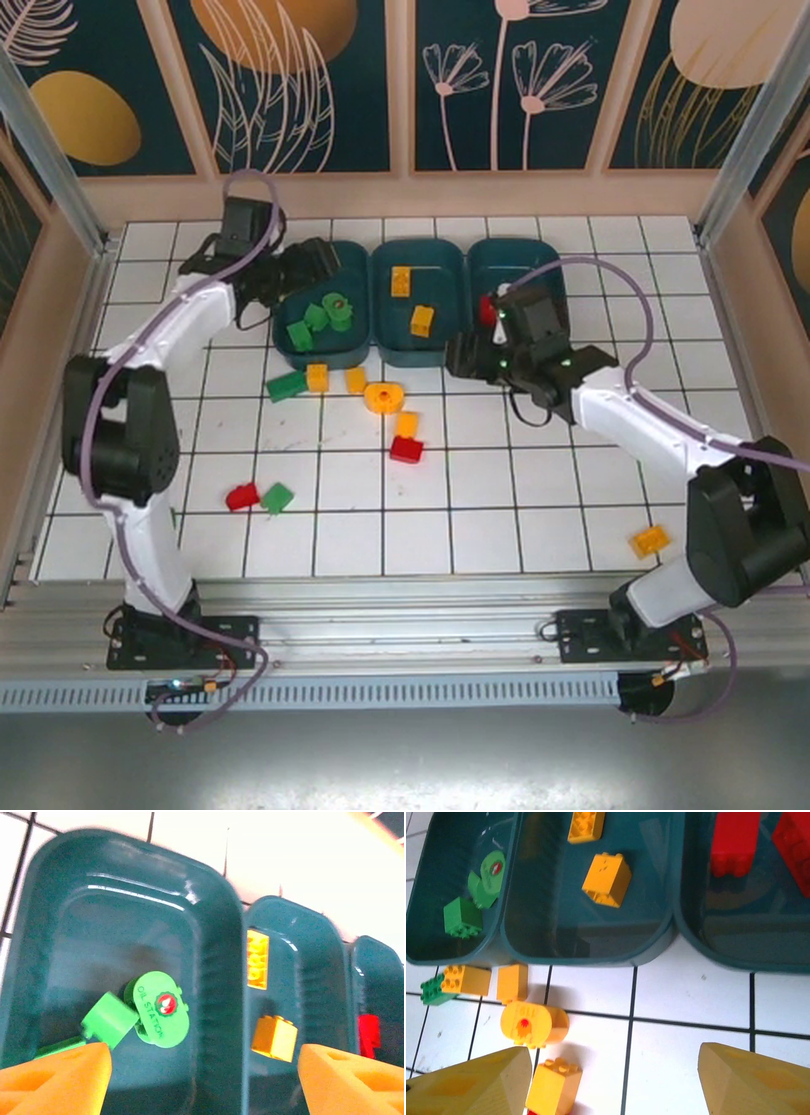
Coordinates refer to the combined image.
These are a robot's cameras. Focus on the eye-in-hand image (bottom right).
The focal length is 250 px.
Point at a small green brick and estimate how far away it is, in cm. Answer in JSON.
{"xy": [431, 988], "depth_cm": 32.6}
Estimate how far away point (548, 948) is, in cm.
27.6
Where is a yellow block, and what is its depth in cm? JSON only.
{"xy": [466, 980], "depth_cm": 28.6}
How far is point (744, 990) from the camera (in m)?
0.202
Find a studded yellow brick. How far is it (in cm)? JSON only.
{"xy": [552, 1082], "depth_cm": 21.5}
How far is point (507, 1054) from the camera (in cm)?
8.1
